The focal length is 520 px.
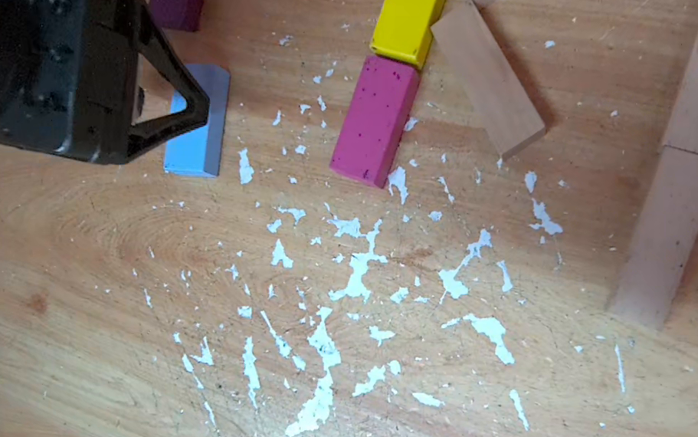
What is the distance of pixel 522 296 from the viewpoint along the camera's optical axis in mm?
251

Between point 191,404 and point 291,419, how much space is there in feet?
0.220

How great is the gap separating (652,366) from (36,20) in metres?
0.293

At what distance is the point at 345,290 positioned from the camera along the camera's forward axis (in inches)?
11.32

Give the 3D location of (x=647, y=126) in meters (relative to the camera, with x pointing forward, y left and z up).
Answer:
(0.240, -0.146, 0.041)

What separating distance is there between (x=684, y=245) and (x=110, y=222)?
1.098 ft

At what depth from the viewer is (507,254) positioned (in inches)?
10.11

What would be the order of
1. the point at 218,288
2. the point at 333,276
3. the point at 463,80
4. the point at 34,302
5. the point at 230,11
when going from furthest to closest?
the point at 34,302 → the point at 230,11 → the point at 218,288 → the point at 333,276 → the point at 463,80

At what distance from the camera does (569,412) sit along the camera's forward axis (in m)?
0.234

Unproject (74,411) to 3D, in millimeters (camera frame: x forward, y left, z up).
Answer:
(346, 176, -118)

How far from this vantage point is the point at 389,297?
0.277 m

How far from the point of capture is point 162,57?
0.930 feet

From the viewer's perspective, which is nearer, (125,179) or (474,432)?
(474,432)

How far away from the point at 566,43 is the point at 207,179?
21.9 centimetres

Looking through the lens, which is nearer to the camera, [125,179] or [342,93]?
[342,93]

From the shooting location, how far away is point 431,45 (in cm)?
28.9

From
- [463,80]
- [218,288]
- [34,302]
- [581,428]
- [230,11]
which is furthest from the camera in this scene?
[34,302]

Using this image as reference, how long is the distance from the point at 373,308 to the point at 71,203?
225 mm

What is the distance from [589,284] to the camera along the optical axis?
0.239 meters

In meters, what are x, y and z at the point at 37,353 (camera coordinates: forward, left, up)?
(0.365, 0.207, -0.086)

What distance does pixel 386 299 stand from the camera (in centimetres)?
27.8

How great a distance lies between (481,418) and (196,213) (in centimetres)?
20.5

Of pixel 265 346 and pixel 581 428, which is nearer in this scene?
pixel 581 428
